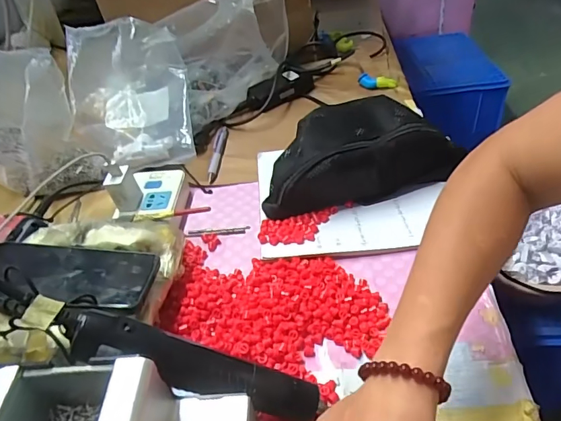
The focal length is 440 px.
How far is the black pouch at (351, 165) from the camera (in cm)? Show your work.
Opposite edges: (269, 185), (465, 149)
Physical size ~ 26.5 cm
Apparent size = sqrt((465 - 269)**2 + (185 - 149)**2) = 199 px
Depth = focal length * physical size / apparent size = 440 * 26.5 / 199 = 58.6 cm
